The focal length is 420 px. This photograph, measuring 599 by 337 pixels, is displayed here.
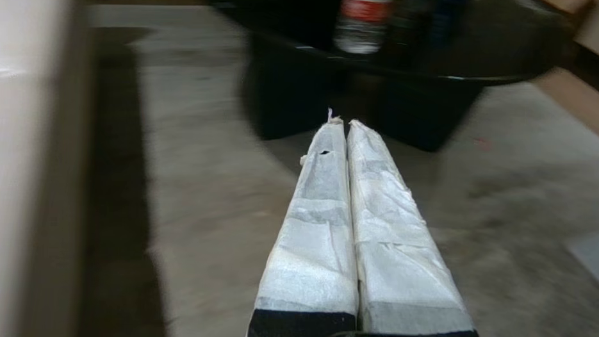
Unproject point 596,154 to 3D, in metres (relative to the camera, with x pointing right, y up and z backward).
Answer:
(1.011, 0.047, -1.389)

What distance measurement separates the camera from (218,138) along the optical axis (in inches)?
45.95

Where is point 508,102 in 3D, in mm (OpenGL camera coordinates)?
(793, 250, -1554)

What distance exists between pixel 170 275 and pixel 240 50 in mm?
938

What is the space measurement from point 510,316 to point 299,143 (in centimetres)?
67.4

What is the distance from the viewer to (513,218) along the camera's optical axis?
110.3 centimetres

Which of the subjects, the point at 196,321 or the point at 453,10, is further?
the point at 453,10

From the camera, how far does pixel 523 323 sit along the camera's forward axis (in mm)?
876

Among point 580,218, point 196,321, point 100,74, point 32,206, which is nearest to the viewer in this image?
point 32,206

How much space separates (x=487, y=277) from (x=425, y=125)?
457mm

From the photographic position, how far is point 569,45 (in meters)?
0.936

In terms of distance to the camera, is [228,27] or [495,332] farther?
[228,27]

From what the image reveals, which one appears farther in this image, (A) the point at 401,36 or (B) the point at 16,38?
(A) the point at 401,36

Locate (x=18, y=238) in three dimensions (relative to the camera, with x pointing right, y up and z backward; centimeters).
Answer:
(-25.7, -6.4, -38.3)

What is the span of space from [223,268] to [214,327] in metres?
0.127

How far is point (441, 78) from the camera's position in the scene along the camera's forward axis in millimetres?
696

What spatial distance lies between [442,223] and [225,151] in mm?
600

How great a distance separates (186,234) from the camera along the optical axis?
92.5cm

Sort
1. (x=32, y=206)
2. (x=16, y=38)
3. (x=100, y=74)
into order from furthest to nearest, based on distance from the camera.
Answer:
(x=100, y=74) > (x=16, y=38) > (x=32, y=206)

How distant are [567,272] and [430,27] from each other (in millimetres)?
676

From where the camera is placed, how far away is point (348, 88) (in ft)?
4.674

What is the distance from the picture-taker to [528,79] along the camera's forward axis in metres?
0.755

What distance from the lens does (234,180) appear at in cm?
105.9
